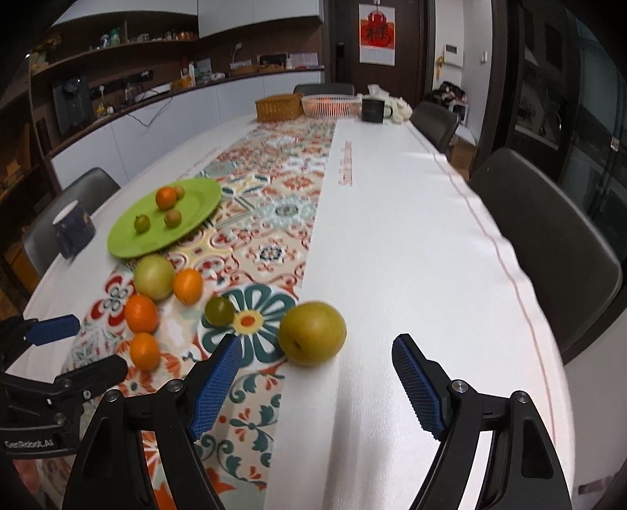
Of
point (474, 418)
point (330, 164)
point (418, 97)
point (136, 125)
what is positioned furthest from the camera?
point (418, 97)

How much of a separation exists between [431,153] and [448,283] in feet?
1.510

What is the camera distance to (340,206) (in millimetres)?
337

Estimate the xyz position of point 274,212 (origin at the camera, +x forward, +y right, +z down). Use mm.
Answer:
(331, -60, -81)

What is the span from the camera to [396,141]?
1.930ft

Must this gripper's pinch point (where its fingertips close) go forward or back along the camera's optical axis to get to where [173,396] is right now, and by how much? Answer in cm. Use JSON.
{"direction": "back", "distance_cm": 6.4}

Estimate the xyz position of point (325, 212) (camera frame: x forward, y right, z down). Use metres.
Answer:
(0.326, 0.012, -0.079)

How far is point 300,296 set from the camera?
22.9 centimetres

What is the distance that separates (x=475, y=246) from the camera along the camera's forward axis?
27.5 centimetres

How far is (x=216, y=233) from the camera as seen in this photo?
0.304 m

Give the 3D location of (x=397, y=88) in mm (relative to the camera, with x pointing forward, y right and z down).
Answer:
(1715, 766, -1723)

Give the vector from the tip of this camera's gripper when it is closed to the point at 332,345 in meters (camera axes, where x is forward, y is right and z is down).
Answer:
(0.028, 0.009, 0.014)

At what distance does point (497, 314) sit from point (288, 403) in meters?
0.225

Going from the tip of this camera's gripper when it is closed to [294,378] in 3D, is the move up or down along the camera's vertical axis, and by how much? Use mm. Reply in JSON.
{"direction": "down", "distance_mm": 47}

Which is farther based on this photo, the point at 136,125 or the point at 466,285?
the point at 136,125

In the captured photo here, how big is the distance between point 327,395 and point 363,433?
41mm

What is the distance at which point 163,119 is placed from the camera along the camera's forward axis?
1034 millimetres

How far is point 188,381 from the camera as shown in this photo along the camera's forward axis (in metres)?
0.075

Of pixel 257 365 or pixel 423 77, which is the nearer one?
pixel 257 365

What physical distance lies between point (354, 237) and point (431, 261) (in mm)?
97

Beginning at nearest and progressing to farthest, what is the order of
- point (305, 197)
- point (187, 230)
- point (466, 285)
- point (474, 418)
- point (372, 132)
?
1. point (474, 418)
2. point (466, 285)
3. point (187, 230)
4. point (305, 197)
5. point (372, 132)

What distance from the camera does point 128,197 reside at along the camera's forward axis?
439 millimetres

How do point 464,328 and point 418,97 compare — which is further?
point 418,97

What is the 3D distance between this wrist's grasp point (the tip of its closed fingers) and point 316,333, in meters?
0.026

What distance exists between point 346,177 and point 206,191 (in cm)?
24.6

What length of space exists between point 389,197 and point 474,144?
171.1 centimetres

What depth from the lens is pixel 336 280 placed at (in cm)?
24.3
